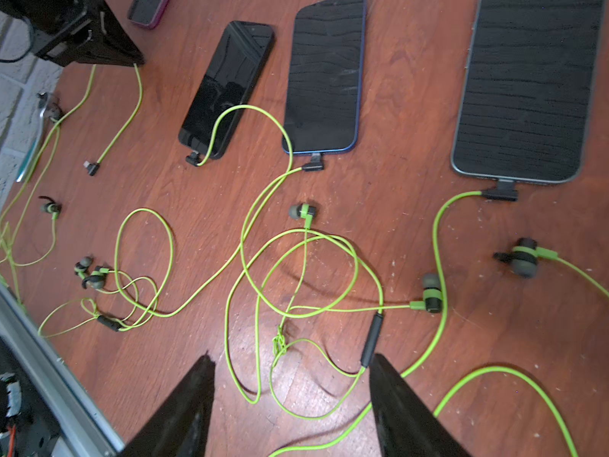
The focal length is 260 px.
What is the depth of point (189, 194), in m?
0.28
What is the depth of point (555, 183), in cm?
16.5
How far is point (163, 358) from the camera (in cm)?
25.5
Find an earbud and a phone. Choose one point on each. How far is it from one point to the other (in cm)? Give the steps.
Earbud: at (524, 256), depth ≈ 15.5 cm
Phone: at (326, 64), depth ≈ 23.9 cm
Gap across the image ≈ 19.1 cm
Depth gap = 23.9 - 15.5 = 8.4 cm
Straight-line distance = √(gap across the image² + depth gap²) = √(19.1² + 8.4²) = 20.9 cm
